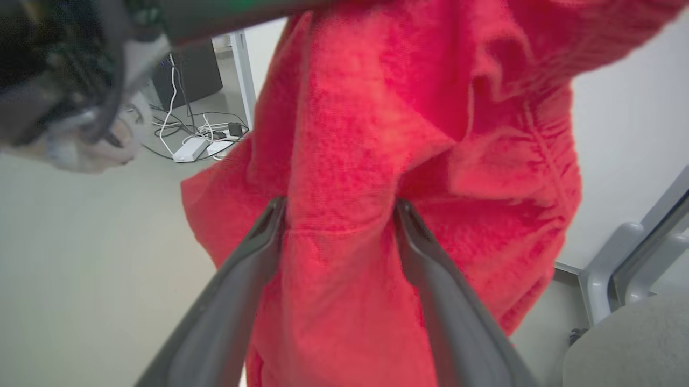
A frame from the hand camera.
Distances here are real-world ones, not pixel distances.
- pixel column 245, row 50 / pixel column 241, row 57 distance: 23 millimeters.
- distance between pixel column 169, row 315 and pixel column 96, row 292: 237 millimeters.
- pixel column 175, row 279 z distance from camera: 680 millimeters.
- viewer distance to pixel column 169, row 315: 601 millimeters.
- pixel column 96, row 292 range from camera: 649 millimeters.
